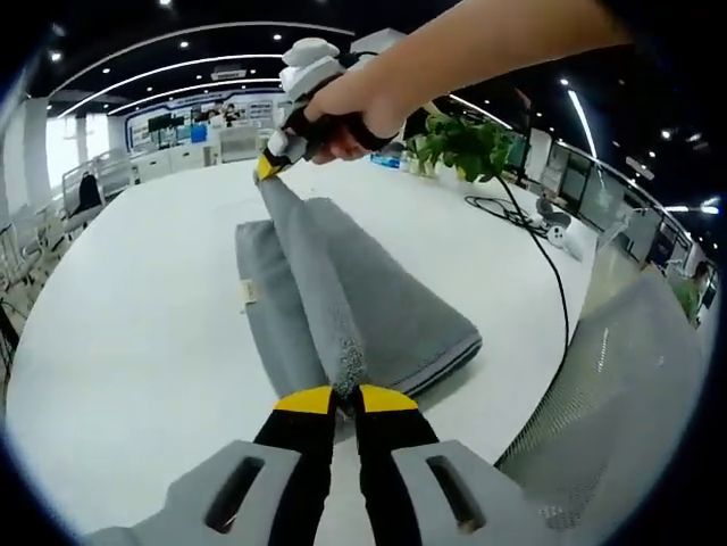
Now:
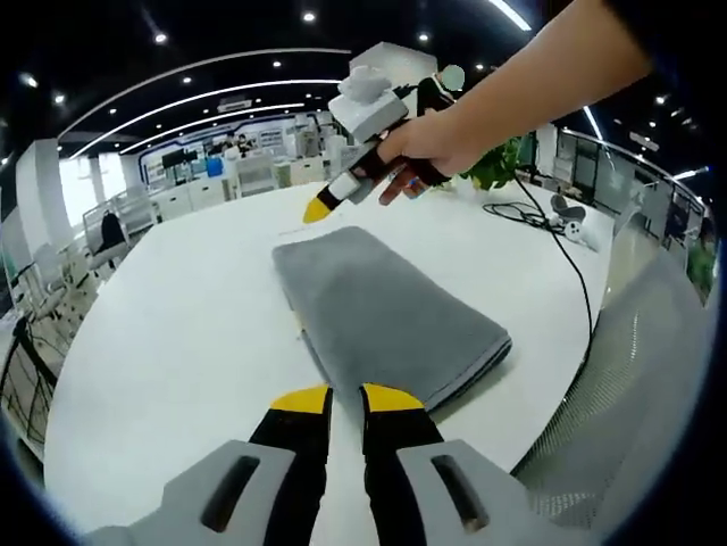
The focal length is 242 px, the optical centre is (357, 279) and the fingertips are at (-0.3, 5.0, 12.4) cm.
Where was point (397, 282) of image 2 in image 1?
[362, 261]
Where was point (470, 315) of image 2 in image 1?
[440, 307]
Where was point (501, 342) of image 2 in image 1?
[471, 341]
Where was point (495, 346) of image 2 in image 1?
[464, 343]
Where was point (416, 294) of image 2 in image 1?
[382, 275]
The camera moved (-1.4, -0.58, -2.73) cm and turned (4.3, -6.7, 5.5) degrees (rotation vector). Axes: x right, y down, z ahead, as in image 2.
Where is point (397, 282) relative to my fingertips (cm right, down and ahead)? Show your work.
Same point in image 1: (362, 261)
Lens distortion: small
Corrected for the turn = (362, 261) rotated by (-4.3, 6.7, -5.5) degrees = (390, 277)
Parallax in x = 390 - 397 = -7 px, too small to triangulate
Depth ~ 33.3 cm
Right of the camera = (x - centre x) * depth / focal length = (397 - 357) * 33.3 / 242 = 5.5 cm
Down from the camera = (y - centre y) * depth / focal length = (282 - 279) * 33.3 / 242 = 0.4 cm
From the fingertips = (right, down, depth) - fingertips = (5.5, 0.4, 33.3) - (-0.3, 5.0, 12.4) = (5.8, -4.6, 20.9) cm
Between the fingers? no
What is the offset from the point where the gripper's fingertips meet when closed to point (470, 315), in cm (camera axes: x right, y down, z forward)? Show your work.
Same point in image 1: (440, 307)
Lens distortion: small
Corrected for the turn = (440, 307) rotated by (-4.3, 6.7, -5.5) degrees = (478, 317)
Parallax in x = 478 - 470 = 8 px, too small to triangulate
Depth ~ 24.8 cm
Right of the camera ~ 12.7 cm
Down from the camera ~ 4.1 cm
From the fingertips = (right, down, depth) - fingertips = (12.7, 4.1, 24.8) - (-0.3, 5.0, 12.4) = (13.0, -0.9, 12.4) cm
Between the fingers? no
